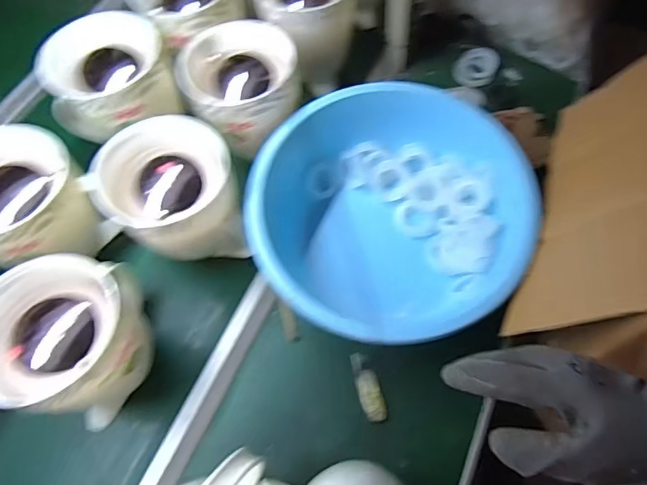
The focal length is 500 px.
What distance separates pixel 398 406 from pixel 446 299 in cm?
16.1

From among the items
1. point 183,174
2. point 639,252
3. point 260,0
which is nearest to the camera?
point 639,252

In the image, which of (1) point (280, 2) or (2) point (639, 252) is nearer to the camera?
(2) point (639, 252)

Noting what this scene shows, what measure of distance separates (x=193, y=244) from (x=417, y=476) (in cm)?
41.0

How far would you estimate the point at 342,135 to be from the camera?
764mm

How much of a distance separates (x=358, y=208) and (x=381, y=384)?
0.268 m

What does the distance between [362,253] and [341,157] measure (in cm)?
15.5

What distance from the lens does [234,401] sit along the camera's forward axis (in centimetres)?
69.2

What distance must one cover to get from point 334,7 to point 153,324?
549mm

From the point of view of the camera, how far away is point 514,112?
2.706 feet

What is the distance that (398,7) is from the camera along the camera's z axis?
765 millimetres

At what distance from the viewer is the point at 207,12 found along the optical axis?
2.506ft

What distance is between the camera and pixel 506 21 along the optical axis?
2.785ft

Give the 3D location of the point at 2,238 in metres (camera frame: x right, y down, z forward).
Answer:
(-0.354, -0.007, 0.619)

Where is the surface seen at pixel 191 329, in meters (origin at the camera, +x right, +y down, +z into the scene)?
(-0.185, 0.125, 0.773)

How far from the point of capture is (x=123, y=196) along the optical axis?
0.640 meters

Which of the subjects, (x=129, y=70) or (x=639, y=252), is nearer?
(x=639, y=252)

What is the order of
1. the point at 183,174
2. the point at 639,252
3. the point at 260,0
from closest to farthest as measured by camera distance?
the point at 639,252 → the point at 183,174 → the point at 260,0

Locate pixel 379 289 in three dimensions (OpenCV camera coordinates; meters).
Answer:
(0.089, 0.070, 0.760)

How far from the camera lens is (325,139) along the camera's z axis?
0.756m

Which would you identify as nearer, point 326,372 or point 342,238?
point 326,372

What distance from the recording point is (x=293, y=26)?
753mm

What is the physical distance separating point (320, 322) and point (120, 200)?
0.281 meters
